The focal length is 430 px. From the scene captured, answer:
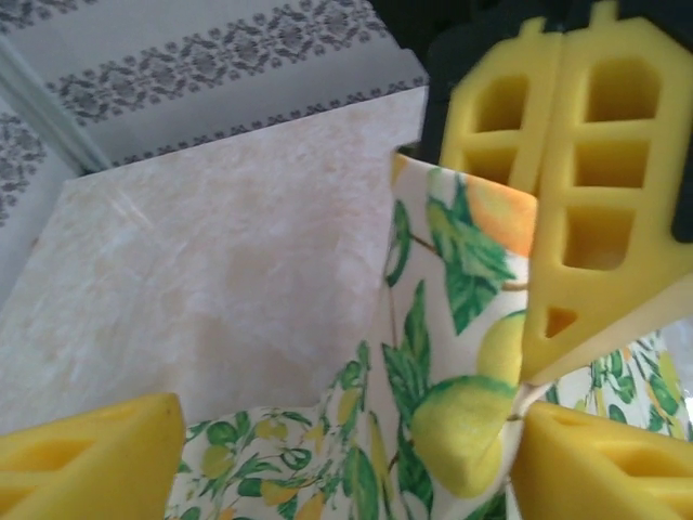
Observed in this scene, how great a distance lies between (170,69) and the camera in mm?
551

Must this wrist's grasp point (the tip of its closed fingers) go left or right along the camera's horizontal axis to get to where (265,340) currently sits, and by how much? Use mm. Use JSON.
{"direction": "left", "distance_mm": 61}

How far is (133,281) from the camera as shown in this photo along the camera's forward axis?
43.6 centimetres

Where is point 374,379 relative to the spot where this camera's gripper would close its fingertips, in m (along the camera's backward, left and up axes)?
(-0.006, -0.007, 0.007)

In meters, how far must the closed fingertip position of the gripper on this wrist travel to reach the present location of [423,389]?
0.021

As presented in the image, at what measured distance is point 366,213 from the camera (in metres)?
0.408

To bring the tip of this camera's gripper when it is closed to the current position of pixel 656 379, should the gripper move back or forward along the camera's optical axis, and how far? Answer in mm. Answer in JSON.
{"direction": "forward", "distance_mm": 113}

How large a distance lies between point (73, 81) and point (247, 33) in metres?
0.244

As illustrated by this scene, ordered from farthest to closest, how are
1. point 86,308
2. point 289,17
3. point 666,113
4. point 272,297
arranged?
point 289,17 → point 86,308 → point 272,297 → point 666,113

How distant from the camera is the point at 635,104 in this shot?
0.235 ft

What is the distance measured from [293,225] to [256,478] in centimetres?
24.3

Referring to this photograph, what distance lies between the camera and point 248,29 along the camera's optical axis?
0.519m

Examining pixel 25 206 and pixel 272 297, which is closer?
pixel 272 297

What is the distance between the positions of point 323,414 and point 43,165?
547 millimetres

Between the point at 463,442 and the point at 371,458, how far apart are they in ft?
0.105

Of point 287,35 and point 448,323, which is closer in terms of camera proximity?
point 448,323

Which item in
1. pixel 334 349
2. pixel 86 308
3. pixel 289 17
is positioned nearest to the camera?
pixel 334 349

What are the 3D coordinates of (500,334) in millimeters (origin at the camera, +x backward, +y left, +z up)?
(-75, -28, -12)

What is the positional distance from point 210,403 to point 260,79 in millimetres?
428

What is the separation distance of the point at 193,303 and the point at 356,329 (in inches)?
6.38

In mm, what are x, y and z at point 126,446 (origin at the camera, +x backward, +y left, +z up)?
(-76, 38, -33)

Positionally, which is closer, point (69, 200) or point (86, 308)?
point (86, 308)

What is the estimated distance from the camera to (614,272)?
0.068 m

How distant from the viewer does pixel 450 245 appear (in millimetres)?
79

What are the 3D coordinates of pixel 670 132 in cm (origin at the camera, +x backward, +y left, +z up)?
(-6.3, -4.9, 1.9)

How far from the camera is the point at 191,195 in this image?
19.67 inches

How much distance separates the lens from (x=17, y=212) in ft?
1.717
